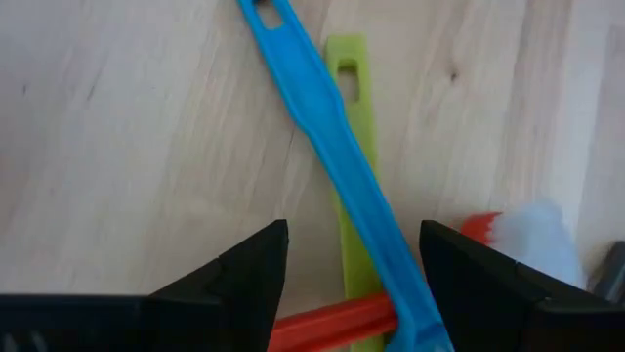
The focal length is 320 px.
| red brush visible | yes |
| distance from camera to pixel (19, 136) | 119 millimetres |
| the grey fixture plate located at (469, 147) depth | not in frame |
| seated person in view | no |
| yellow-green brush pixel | (357, 258) |
